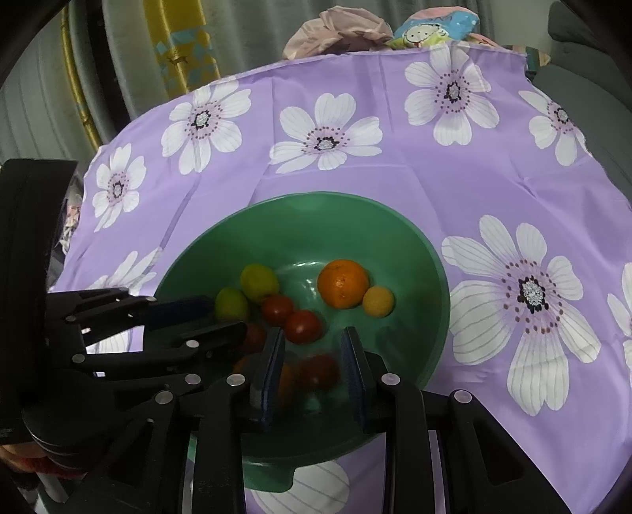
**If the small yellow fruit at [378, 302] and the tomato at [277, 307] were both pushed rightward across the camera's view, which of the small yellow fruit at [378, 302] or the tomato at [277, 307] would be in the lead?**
the small yellow fruit

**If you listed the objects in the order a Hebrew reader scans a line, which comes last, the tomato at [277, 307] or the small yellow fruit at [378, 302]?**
the tomato

